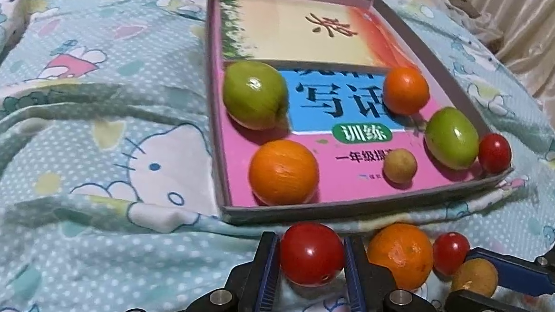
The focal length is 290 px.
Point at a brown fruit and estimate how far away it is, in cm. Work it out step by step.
Location: (399, 165)
Opposite edges: (392, 181), (407, 150)
Apparent size = √((407 − 392)² + (181 − 150)²) = 34 px
Real size ≈ 2.3 cm
Distance = focal length × real size ÷ apparent size = 290 × 2.3 ÷ 34 = 19.6 cm
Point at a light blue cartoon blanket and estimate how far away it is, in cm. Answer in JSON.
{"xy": [82, 136], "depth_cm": 15.2}
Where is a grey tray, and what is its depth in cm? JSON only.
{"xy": [358, 208], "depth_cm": 15.1}
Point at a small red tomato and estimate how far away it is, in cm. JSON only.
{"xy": [451, 251], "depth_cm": 17.0}
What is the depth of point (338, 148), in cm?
20.2
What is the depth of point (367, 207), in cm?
15.2
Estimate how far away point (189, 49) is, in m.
0.211
